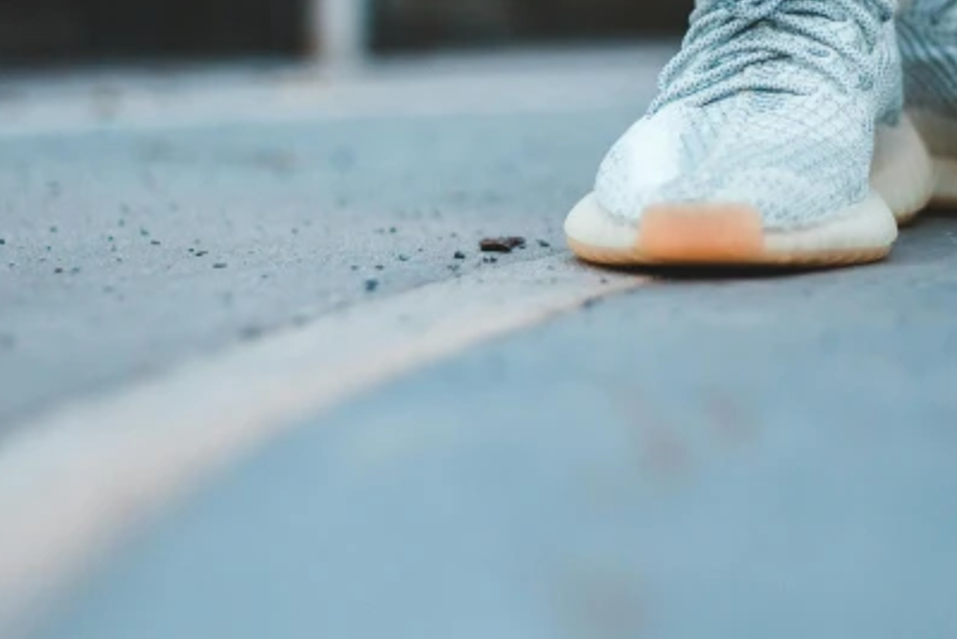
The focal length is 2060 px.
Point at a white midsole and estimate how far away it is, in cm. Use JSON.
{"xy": [817, 238], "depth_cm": 90.3}
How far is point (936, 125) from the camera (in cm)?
114.7
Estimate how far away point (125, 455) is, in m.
0.687
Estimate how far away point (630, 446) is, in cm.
69.1
